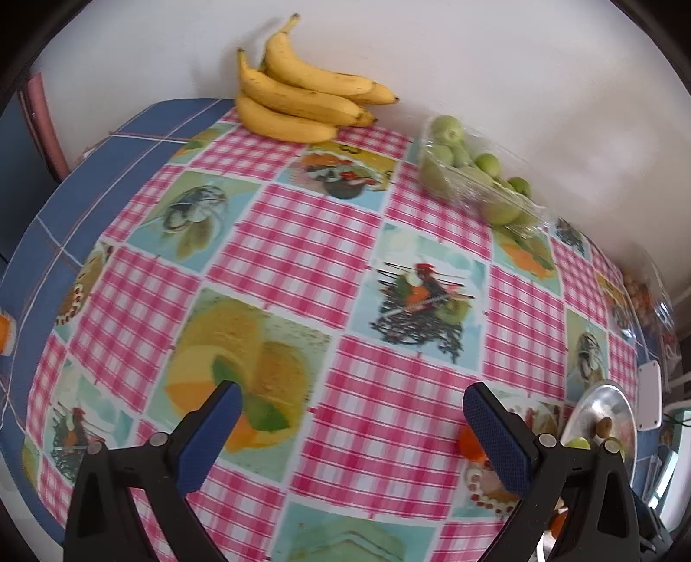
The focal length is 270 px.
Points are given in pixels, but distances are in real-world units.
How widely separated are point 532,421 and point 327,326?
8.30 inches

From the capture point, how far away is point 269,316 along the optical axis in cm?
19.6

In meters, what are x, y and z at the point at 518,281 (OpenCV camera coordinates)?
(0.191, -0.004, 0.251)

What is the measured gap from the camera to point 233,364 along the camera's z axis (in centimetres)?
17.4

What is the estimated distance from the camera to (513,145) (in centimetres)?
30.9

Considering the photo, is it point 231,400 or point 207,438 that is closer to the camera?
point 207,438

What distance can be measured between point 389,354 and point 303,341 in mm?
66

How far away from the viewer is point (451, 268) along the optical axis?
243 millimetres

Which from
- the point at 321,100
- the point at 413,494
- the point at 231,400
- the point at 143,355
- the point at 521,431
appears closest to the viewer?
the point at 521,431

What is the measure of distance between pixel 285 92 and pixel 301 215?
18.2cm

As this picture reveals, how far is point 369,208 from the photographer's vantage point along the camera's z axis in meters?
0.263

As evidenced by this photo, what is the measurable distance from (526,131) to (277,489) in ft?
1.661

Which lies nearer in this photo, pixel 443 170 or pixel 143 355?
pixel 143 355

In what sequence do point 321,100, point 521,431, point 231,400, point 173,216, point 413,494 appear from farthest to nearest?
point 321,100 > point 173,216 > point 413,494 > point 231,400 > point 521,431

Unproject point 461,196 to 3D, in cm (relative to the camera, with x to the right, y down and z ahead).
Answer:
(12.8, -9.6, 26.6)

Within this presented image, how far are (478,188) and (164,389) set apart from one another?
340mm

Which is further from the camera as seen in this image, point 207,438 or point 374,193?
point 374,193

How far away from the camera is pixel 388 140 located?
1.143 feet

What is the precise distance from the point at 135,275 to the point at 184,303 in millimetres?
70

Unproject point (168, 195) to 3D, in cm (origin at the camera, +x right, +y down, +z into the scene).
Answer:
(-20.1, -10.2, 24.5)

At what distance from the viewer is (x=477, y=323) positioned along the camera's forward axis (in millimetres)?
219

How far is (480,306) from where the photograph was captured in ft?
0.749

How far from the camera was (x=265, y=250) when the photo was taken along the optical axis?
224 millimetres
